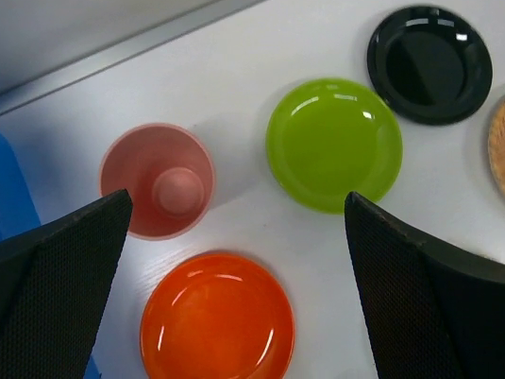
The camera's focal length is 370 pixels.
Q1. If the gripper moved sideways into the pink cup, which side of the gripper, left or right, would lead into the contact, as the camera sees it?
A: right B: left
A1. B

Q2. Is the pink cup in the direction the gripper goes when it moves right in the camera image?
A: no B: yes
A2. A

